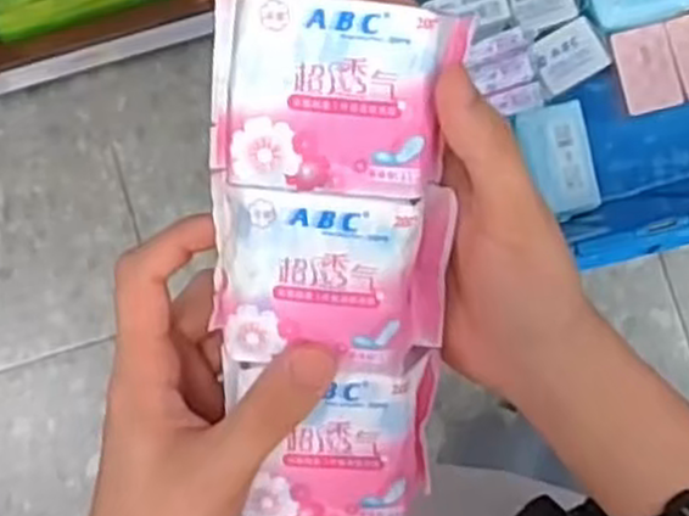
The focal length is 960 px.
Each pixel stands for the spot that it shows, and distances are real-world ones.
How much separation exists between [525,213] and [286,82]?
0.10 metres

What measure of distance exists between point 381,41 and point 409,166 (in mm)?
44

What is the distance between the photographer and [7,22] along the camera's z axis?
134.2cm

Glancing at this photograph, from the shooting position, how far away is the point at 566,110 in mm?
1008

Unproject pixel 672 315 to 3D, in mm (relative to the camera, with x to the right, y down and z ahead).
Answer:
(525, 92, 1516)

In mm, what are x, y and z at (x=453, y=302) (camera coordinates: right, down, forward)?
(44, 17, 380)

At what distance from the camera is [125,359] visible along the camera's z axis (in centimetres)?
37.4

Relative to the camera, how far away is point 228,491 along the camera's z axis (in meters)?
0.35

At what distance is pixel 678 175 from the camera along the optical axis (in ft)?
3.55

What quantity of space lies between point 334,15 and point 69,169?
4.374ft

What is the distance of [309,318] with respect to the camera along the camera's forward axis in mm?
350

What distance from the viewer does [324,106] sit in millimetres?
324

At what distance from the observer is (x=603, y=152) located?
1.08 meters

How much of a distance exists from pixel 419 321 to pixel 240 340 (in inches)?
2.92

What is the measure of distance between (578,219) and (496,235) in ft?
2.27

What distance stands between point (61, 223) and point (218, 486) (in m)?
1.31

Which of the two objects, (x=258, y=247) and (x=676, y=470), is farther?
(x=676, y=470)

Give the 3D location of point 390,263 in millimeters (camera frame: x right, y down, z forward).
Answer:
(17, 2, 342)

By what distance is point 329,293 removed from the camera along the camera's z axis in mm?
345
